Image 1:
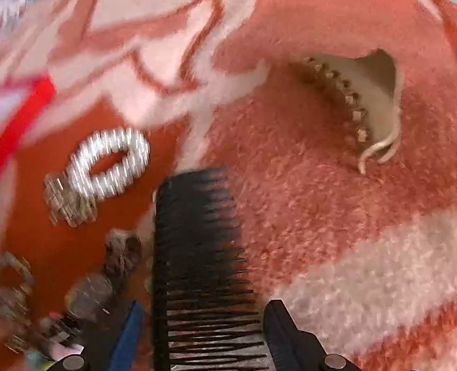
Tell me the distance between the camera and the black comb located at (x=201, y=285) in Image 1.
12.0 cm

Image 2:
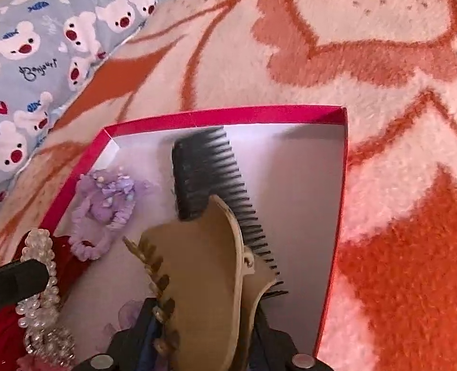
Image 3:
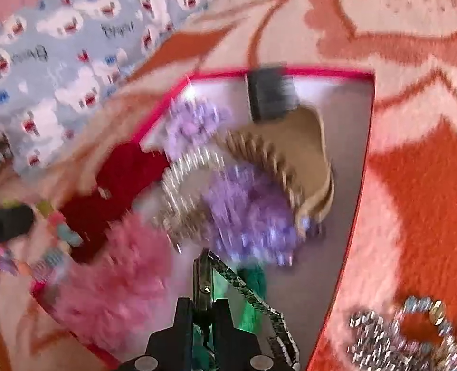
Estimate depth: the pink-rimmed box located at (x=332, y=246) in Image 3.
16.1 cm

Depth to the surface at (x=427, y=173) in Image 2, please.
15.5 cm

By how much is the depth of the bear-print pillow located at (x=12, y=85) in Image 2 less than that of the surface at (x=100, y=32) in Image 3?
8.9 cm

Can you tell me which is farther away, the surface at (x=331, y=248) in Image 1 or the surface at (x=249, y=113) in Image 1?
the surface at (x=249, y=113) in Image 1

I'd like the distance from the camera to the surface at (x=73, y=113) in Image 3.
39.9 cm

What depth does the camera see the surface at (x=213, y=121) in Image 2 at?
21.6 cm

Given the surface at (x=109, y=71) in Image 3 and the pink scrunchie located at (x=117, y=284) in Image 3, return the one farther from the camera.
the surface at (x=109, y=71) in Image 3

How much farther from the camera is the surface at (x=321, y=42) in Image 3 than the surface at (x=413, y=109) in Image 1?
14.2 cm

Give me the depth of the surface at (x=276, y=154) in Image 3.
17.9 cm

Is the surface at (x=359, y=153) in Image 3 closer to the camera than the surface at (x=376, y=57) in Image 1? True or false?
false

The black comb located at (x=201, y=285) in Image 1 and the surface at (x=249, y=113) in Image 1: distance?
13.4 cm

